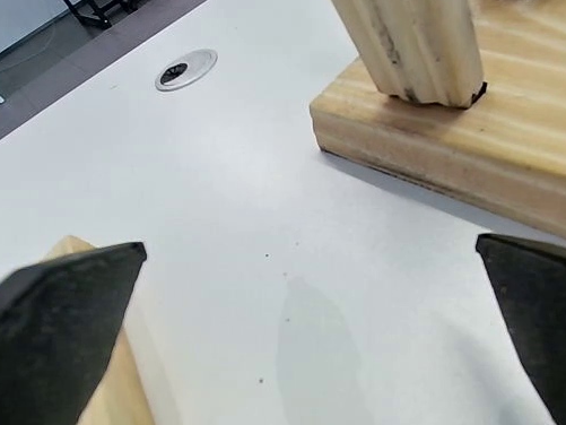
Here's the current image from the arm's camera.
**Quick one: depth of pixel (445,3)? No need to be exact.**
0.11 meters

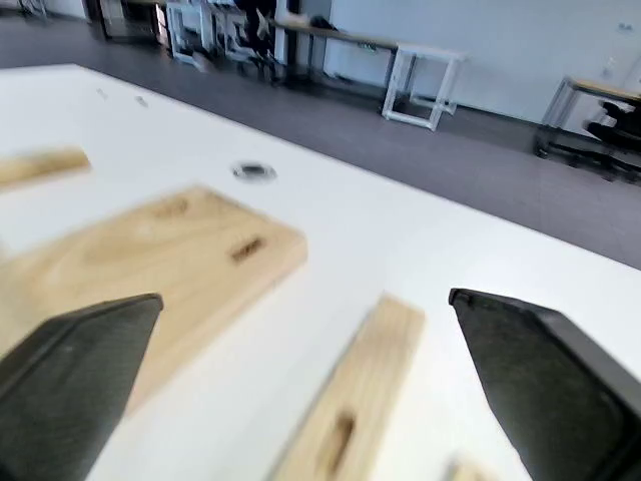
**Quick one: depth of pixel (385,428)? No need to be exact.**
0.15 meters

